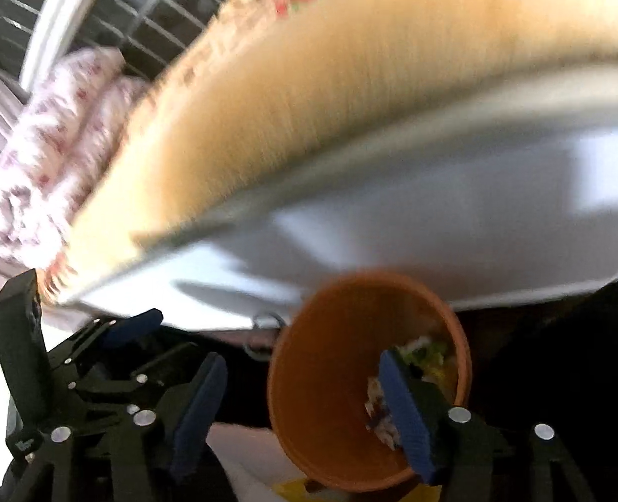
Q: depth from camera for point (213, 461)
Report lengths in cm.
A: Roughly 29.6 cm from the viewpoint.
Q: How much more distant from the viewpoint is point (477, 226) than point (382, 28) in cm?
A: I'd say 14.6 cm.
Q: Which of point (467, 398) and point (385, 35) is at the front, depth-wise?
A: Point (385, 35) is closer.
